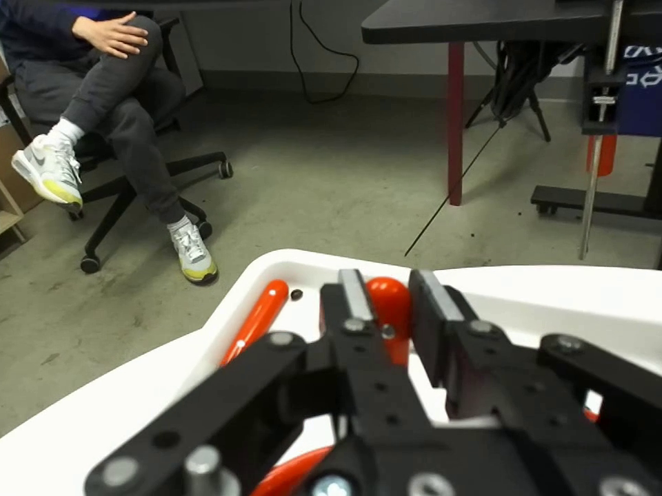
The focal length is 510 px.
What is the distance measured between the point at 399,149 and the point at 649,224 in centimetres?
92.3

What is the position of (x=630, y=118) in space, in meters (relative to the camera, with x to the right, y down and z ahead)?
(1.047, -0.458, 1.869)

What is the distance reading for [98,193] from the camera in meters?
1.963

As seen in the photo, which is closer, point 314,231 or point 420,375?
point 420,375

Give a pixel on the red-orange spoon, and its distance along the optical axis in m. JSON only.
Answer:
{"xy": [391, 310], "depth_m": 0.163}

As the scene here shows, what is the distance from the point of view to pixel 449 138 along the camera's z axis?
164.0 cm

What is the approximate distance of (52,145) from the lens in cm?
125.7

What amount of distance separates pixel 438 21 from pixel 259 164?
182.4cm

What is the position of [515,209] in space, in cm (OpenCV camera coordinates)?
(59.5, -12.7, 169.7)

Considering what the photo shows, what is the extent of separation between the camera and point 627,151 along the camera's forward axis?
182.7 cm

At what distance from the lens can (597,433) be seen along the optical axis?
9.2 centimetres

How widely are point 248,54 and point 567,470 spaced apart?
2.963 metres

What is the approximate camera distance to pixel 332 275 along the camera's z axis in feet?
1.251

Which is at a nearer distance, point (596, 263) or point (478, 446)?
point (478, 446)

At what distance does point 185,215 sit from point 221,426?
1.650 m

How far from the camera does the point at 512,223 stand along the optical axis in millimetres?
1644

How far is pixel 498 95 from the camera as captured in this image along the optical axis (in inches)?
22.10

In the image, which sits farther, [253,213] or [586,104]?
[253,213]
